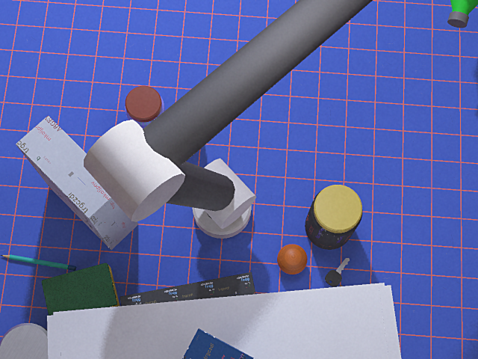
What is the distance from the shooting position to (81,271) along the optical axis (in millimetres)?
1228

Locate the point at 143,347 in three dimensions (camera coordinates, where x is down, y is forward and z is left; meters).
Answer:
(0.188, 0.895, 0.108)

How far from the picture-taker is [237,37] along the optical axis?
1.384 m

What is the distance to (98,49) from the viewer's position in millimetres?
1375

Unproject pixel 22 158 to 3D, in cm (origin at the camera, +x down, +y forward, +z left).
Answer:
(-3.4, 131.7, 35.9)

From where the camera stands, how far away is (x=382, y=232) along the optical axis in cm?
128.9

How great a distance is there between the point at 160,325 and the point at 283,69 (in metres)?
0.318

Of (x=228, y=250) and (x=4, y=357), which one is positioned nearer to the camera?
(x=4, y=357)

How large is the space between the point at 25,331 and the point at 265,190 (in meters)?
0.435

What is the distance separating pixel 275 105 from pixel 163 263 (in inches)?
12.88

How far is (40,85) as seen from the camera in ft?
4.445

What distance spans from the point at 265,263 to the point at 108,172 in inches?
20.77

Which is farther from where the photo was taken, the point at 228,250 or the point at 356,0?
the point at 228,250

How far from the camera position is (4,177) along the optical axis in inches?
51.50

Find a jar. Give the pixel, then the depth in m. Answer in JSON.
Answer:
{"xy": [333, 217], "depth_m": 1.165}

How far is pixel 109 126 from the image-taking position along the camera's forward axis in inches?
52.56

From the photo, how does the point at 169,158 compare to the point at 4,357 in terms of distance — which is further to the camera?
the point at 4,357

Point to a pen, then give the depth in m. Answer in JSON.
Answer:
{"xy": [40, 262], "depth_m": 1.261}

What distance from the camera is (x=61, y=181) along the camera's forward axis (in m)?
1.086
